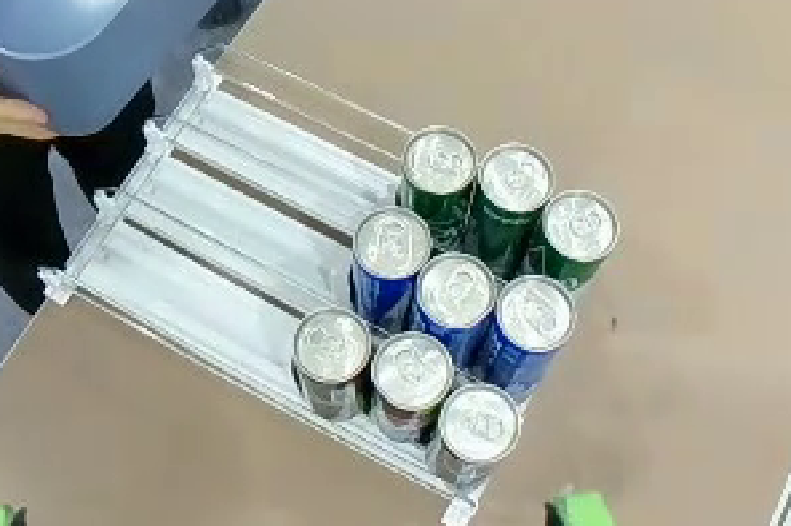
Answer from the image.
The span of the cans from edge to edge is 1.9 in.
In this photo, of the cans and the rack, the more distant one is the rack.
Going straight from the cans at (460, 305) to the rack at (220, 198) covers 10.4 in.
